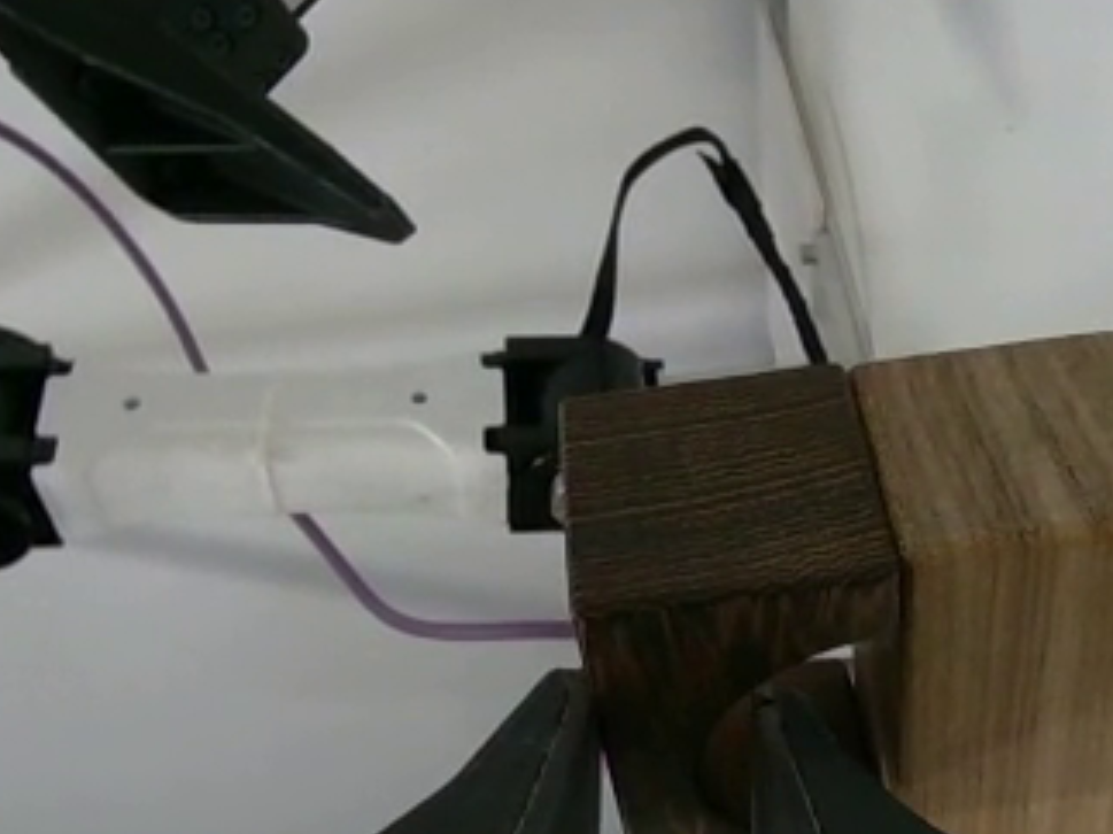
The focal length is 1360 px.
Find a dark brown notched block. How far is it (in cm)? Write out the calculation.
Position in the image: (728, 542)
Endpoints: (588, 665), (891, 623)
Span in the image = √((891 − 588)² + (665 − 623)²) = 306 px
True span ≈ 2.8 cm
Distance from the camera = focal length × true span / span in the image = 1360 × 2.8 / 306 = 12.4 cm
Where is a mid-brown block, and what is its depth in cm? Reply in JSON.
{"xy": [1052, 501], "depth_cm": 12.1}
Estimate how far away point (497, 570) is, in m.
1.261
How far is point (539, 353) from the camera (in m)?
0.600
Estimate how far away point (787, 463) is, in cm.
13.0
